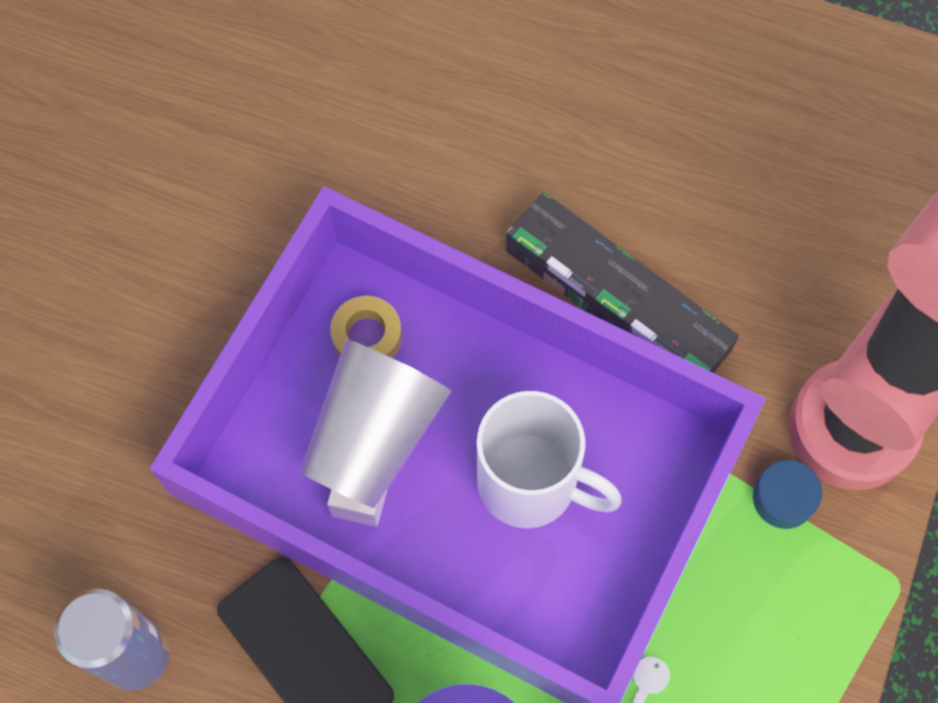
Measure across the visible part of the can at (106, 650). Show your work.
Real size ≈ 5.3 cm
Opposite edges: (93, 675), (130, 606)
Size in the image = √((130 - 93)² + (675 - 606)²) = 78 px
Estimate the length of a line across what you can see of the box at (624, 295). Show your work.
Real size ≈ 19.8 cm
Opposite edges: (520, 218), (719, 365)
Size in the image = √((719 - 520)² + (365 - 218)²) = 247 px
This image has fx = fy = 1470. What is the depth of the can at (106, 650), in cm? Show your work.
Distance from the camera = focal length × real size / size in the image = 1470 × 5.3 / 78 = 99.9 cm
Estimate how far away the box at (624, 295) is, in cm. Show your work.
Distance from the camera = focal length × real size / size in the image = 1470 × 19.8 / 247 = 117.8 cm
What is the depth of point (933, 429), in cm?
116.9
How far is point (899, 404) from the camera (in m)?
0.988
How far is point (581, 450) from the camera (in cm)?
105.1
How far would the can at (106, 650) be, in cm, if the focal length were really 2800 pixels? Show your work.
Distance from the camera = focal length × real size / size in the image = 2800 × 5.3 / 78 = 190.3 cm
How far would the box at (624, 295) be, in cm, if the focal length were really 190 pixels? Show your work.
Distance from the camera = focal length × real size / size in the image = 190 × 19.8 / 247 = 15.2 cm
